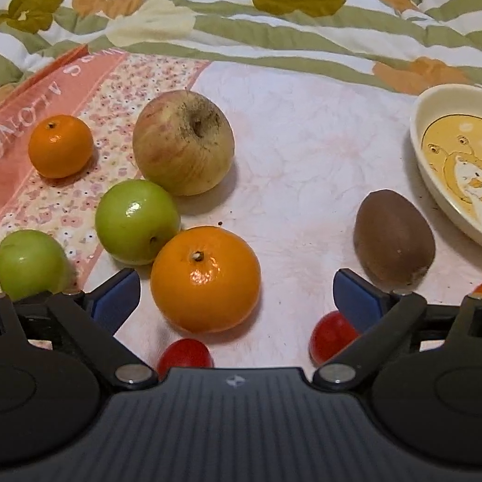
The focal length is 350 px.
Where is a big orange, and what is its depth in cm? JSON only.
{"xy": [205, 279], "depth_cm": 17.1}
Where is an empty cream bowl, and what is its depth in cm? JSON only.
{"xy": [438, 100], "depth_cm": 28.3}
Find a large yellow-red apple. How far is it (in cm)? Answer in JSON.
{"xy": [182, 142], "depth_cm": 21.0}
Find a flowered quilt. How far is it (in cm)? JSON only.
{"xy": [276, 26], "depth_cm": 74.8}
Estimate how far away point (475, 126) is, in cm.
28.7
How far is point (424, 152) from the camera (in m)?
0.267
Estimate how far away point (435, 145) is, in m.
0.273
